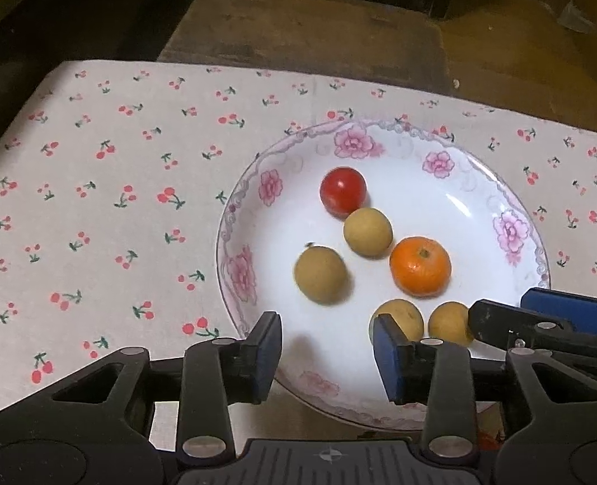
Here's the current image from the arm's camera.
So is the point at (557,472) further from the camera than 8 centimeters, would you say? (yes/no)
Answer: No.
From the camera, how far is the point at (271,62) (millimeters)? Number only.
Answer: 349
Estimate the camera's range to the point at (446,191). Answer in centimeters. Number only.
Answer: 26.2
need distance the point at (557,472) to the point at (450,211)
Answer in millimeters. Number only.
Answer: 226
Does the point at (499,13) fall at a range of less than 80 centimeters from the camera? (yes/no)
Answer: No.
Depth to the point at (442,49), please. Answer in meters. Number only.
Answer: 0.392
